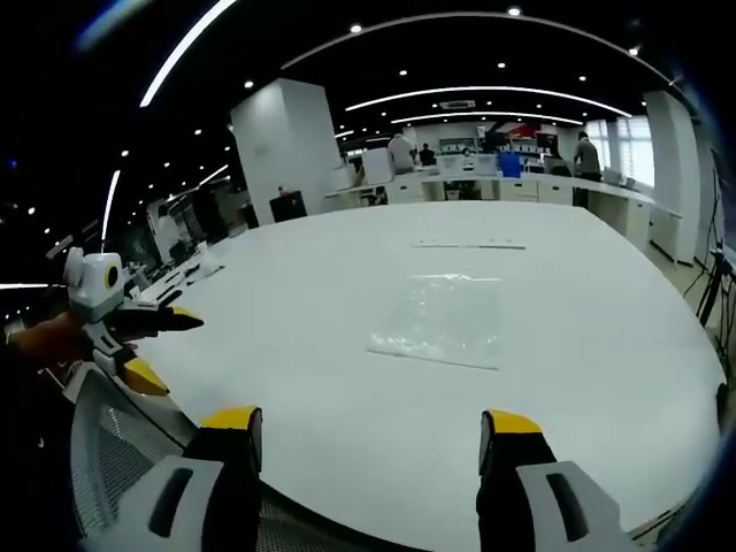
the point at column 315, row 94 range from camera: 2.24m.
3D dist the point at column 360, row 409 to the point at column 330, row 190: 2.81m.
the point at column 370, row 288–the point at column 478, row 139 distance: 5.70m.
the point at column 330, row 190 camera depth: 2.66m.
